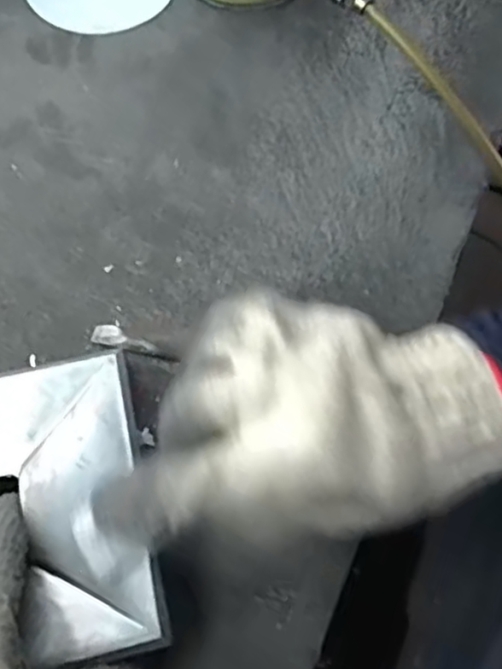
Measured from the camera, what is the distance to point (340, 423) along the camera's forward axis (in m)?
0.28

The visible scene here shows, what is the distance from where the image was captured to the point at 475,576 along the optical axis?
409 millimetres

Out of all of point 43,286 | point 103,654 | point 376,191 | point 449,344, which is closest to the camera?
point 103,654

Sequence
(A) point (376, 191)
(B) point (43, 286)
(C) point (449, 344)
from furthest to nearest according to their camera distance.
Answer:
(A) point (376, 191)
(B) point (43, 286)
(C) point (449, 344)

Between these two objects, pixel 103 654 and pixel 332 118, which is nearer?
pixel 103 654

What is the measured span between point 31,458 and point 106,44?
11.39 inches

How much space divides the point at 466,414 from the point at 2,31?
1.290ft

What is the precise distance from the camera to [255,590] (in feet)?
1.11

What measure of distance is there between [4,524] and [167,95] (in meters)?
0.28

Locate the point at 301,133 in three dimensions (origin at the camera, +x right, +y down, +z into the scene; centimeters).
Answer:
(3.4, -13.6, 41.7)

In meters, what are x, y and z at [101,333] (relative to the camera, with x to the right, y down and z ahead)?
(-0.085, -0.003, 0.364)

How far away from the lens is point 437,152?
1.385ft

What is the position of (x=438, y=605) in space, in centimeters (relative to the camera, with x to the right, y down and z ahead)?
(10.6, 14.9, 41.0)

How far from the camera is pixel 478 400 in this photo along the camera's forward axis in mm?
308

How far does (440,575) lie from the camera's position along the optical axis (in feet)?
1.36

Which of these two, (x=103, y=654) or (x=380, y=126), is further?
(x=380, y=126)

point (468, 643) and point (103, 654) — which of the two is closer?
point (103, 654)

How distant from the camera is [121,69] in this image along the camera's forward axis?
422 millimetres

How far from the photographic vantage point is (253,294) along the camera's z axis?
0.33 meters

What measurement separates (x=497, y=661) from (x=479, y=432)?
158 millimetres

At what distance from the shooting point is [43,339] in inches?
14.23

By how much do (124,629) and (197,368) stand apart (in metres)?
0.11

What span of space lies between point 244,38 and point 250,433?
29.8 cm
